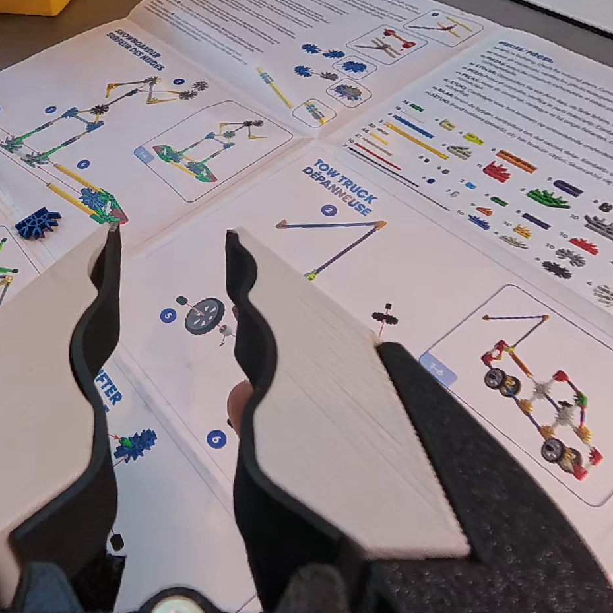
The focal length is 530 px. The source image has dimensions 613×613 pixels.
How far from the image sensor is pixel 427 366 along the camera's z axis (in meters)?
0.208

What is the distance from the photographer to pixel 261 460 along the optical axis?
75 mm

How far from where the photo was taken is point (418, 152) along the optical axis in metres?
0.274

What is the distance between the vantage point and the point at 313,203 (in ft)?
0.822

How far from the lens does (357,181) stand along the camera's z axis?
0.259 m

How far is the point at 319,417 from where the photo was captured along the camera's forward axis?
84 mm

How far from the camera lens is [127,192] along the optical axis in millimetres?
249

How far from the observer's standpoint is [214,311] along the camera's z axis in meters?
0.214

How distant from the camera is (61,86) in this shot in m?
0.295
